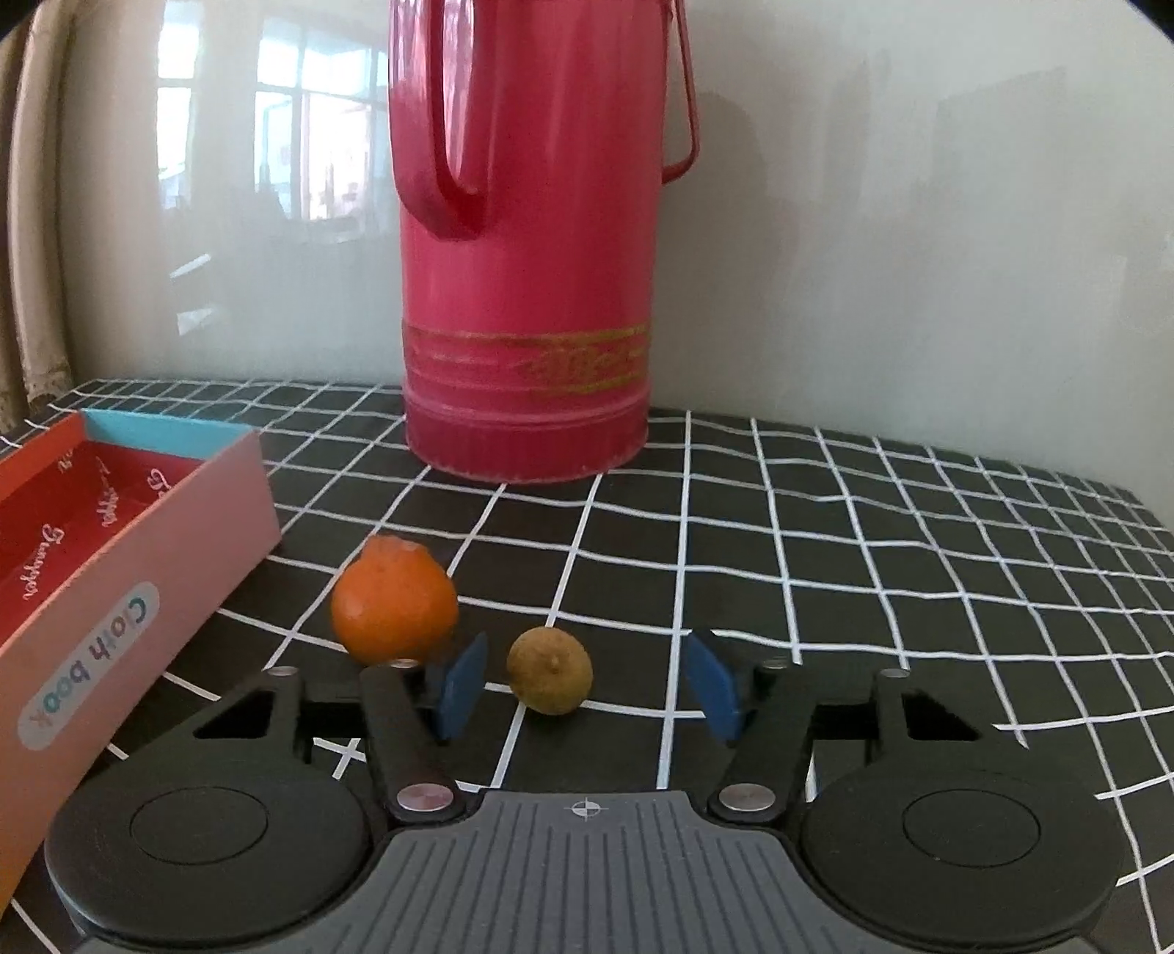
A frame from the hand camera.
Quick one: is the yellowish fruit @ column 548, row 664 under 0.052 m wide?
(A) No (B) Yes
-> (B) Yes
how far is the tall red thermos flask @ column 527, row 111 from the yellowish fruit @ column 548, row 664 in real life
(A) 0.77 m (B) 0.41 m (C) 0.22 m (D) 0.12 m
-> (C) 0.22 m
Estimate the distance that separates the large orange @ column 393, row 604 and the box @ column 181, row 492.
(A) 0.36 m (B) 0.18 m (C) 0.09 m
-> (C) 0.09 m
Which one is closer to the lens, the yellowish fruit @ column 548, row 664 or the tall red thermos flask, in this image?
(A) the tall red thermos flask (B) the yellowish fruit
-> (B) the yellowish fruit
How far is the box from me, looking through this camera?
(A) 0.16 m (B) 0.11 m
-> (A) 0.16 m
